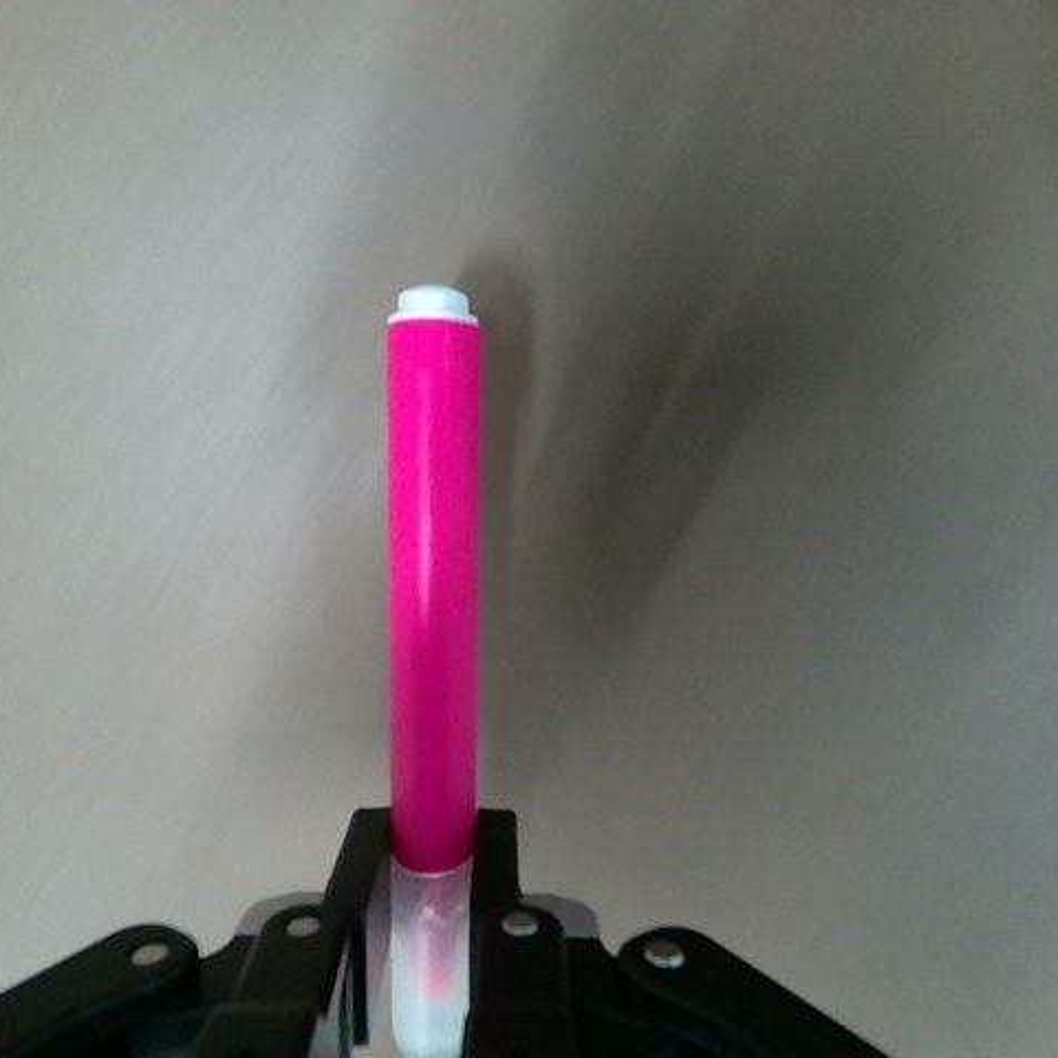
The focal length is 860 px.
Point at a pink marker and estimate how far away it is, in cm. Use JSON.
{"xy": [430, 336], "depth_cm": 12.3}
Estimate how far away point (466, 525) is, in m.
0.13
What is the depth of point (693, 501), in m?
0.18
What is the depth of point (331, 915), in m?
0.12
